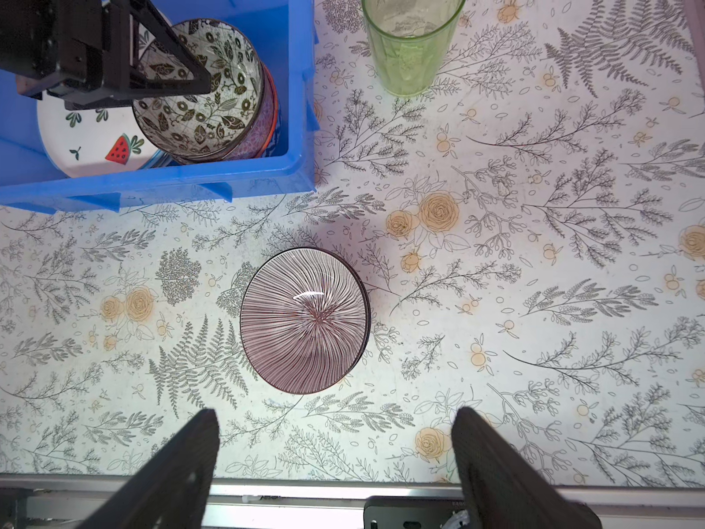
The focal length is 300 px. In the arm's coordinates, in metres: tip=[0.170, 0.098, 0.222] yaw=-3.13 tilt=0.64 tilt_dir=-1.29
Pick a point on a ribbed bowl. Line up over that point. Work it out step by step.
Ribbed bowl: pixel (304, 320)
Where the gripper would land: (373, 342)
Gap right in the picture ≈ -0.066 m
Gap up in the picture ≈ 0.022 m
Picture right, in the arm's axes = (cos(yaw), sin(yaw)) = (cos(-3.13), sin(-3.13)) = (-1.000, -0.012)
Picture up, in the arm's axes = (-sin(yaw), cos(yaw)) = (0.012, -1.000)
Move = gap right × picture right + gap up × picture up = -0.066 × (-1.000, -0.012) + 0.022 × (0.012, -1.000) = (0.066, -0.021) m
Goal = tip + move = (0.170, 0.098) + (0.066, -0.021) = (0.236, 0.077) m
Distance to move = √(0.066² + (-0.021)²) = 0.069 m
Lined up before moving (within 0.02 m)? 0.069 ≥ 0.02, so no
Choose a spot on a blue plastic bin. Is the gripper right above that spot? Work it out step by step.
Blue plastic bin: pixel (124, 188)
Where the gripper would land: (373, 342)
Gap right in the picture ≈ -0.211 m
Gap up in the picture ≈ 0.132 m
Picture right, in the arm's axes = (cos(yaw), sin(yaw)) = (cos(-3.13), sin(-3.13)) = (-1.000, -0.012)
Picture up, in the arm's axes = (-sin(yaw), cos(yaw)) = (0.012, -1.000)
Move = gap right × picture right + gap up × picture up = -0.211 × (-1.000, -0.012) + 0.132 × (0.012, -1.000) = (0.213, -0.129) m
Goal = tip + move = (0.170, 0.098) + (0.213, -0.129) = (0.383, -0.031) m
Distance to move = √(0.213² + (-0.129)²) = 0.249 m
Lined up (within 0.02 m)? 0.249 ≥ 0.02, so no
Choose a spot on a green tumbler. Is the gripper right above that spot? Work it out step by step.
Green tumbler: pixel (410, 45)
Where the gripper would land: (373, 342)
Gap right in the picture ≈ 0.041 m
Gap up in the picture ≈ 0.228 m
Picture right, in the arm's axes = (cos(yaw), sin(yaw)) = (cos(-3.13), sin(-3.13)) = (-1.000, -0.012)
Picture up, in the arm's axes = (-sin(yaw), cos(yaw)) = (0.012, -1.000)
Move = gap right × picture right + gap up × picture up = 0.041 × (-1.000, -0.012) + 0.228 × (0.012, -1.000) = (-0.038, -0.228) m
Goal = tip + move = (0.170, 0.098) + (-0.038, -0.228) = (0.132, -0.130) m
Distance to move = √((-0.038)² + (-0.228)²) = 0.231 m
Lined up (within 0.02 m)? 0.231 ≥ 0.02, so no
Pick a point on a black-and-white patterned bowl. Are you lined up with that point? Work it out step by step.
Black-and-white patterned bowl: pixel (211, 106)
Where the gripper would land: (373, 342)
Gap right in the picture ≈ -0.154 m
Gap up in the picture ≈ 0.224 m
Picture right, in the arm's axes = (cos(yaw), sin(yaw)) = (cos(-3.13), sin(-3.13)) = (-1.000, -0.012)
Picture up, in the arm's axes = (-sin(yaw), cos(yaw)) = (0.012, -1.000)
Move = gap right × picture right + gap up × picture up = -0.154 × (-1.000, -0.012) + 0.224 × (0.012, -1.000) = (0.157, -0.222) m
Goal = tip + move = (0.170, 0.098) + (0.157, -0.222) = (0.327, -0.124) m
Distance to move = √(0.157² + (-0.222)²) = 0.272 m
Lined up (within 0.02 m)? 0.272 ≥ 0.02, so no
